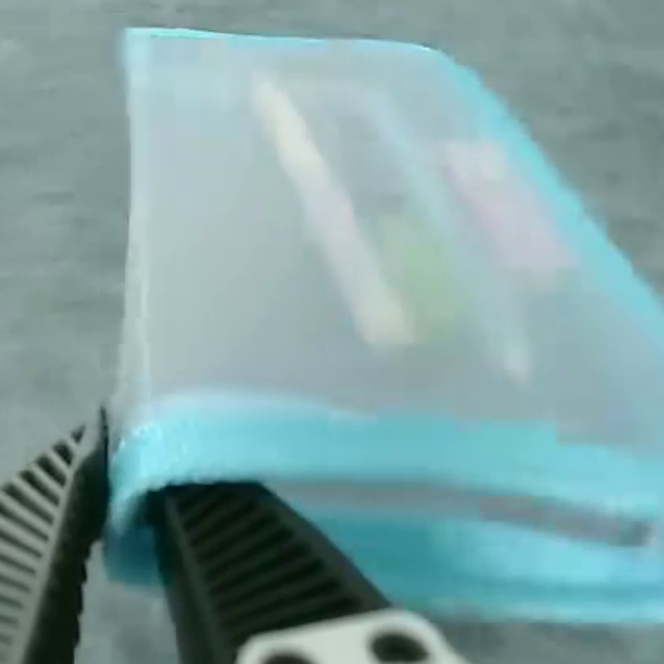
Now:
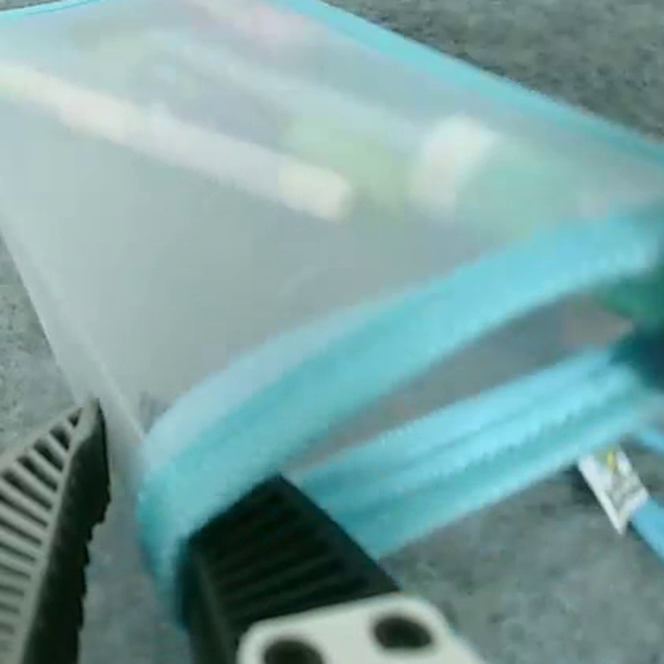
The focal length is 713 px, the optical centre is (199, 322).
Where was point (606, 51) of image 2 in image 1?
out of view
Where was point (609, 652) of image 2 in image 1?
out of view
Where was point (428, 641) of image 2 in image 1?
on the gripper
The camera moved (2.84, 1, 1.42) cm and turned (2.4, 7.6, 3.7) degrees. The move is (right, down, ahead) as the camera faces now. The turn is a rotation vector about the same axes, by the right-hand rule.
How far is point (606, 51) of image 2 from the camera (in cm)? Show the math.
Match in image 1: out of view, so can't triangulate
Depth ≈ 23.9 cm
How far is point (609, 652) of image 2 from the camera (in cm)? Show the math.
Match in image 1: out of view, so can't triangulate
Depth ≈ 15.8 cm
